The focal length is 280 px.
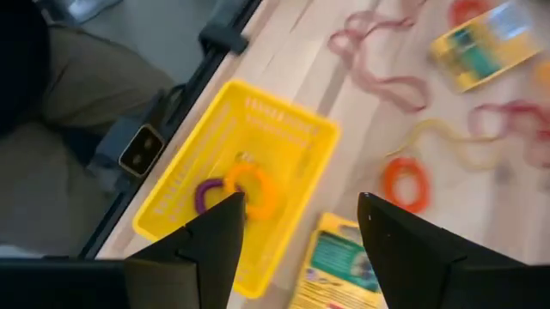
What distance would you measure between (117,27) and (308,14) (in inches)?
51.07

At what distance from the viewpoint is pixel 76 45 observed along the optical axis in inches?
21.72

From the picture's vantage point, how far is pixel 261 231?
0.864ft

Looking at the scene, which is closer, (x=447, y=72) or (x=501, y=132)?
(x=501, y=132)

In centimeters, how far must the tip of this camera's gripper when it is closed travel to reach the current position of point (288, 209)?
16.0

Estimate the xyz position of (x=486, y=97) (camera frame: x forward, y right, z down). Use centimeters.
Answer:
(31.5, 24.1, -6.6)

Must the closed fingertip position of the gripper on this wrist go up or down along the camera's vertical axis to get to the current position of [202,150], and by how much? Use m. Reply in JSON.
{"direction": "up", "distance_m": 0.023}

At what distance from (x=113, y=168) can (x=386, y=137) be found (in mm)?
269

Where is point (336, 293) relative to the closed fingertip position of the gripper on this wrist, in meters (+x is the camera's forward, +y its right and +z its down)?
(0.127, 0.041, 0.099)

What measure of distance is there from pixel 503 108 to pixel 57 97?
0.715m

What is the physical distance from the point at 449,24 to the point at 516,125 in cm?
15.0

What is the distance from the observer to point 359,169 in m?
0.286

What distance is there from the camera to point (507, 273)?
0.147 ft

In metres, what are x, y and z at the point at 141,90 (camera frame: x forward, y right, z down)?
(0.578, -0.278, -0.135)

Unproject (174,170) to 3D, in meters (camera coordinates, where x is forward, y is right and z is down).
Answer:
(0.230, -0.084, 0.012)

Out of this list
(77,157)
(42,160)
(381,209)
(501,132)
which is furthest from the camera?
(77,157)

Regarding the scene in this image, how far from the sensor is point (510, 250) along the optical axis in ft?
0.847

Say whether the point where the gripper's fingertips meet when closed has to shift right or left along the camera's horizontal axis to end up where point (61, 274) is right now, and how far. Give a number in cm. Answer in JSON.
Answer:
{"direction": "left", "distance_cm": 3.7}

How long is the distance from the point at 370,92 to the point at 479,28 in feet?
0.502

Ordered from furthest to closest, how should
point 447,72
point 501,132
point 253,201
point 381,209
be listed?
point 447,72, point 501,132, point 253,201, point 381,209

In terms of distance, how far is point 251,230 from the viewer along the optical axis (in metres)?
0.264

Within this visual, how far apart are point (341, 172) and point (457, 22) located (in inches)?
10.10

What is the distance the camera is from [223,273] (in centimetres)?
7.8

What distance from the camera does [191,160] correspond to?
246 millimetres

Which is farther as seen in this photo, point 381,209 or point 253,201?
point 253,201

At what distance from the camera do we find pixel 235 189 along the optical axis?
0.897ft

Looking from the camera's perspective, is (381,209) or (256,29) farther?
(256,29)
